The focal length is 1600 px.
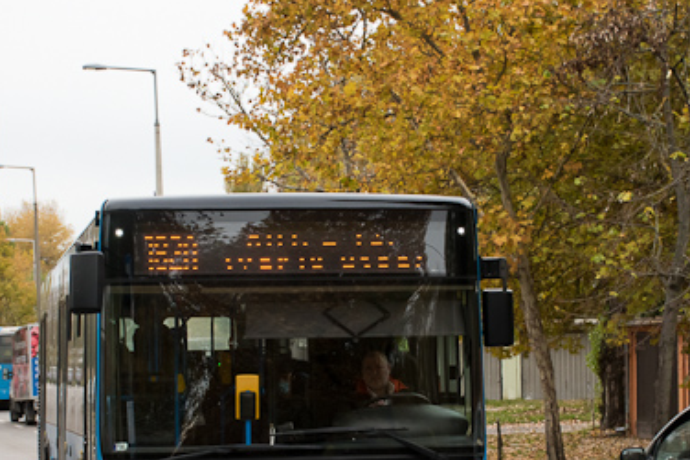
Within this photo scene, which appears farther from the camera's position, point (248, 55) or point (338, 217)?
point (248, 55)

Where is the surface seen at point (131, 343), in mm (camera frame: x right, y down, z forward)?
(-1420, 756, 10608)

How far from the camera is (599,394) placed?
39.2 m

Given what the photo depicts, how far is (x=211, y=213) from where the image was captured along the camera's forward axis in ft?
35.9

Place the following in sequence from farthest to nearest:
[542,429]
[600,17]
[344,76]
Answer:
[542,429] > [344,76] > [600,17]

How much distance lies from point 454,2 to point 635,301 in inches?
219

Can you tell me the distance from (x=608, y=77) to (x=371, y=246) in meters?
13.1

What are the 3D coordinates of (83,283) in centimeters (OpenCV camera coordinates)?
(-167, 34, 1023)

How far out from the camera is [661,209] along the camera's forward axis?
25.6 m

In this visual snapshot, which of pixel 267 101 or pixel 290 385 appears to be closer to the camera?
pixel 290 385

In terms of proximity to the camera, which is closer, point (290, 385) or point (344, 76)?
point (290, 385)

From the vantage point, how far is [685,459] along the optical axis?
11.9m

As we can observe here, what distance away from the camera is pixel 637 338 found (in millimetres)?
36378

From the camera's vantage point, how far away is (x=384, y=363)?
1071 centimetres

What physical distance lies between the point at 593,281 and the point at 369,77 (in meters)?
5.12

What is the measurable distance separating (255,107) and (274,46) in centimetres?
201

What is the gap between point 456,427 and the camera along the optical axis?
35.6 ft

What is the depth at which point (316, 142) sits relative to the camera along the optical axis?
2733cm

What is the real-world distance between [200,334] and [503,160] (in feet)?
50.6

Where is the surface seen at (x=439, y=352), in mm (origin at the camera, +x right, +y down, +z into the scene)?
(645, 838, 10882)

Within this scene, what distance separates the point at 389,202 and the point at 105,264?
6.62 ft

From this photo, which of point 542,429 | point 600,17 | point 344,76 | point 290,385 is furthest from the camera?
point 542,429

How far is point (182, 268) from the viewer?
10779 mm
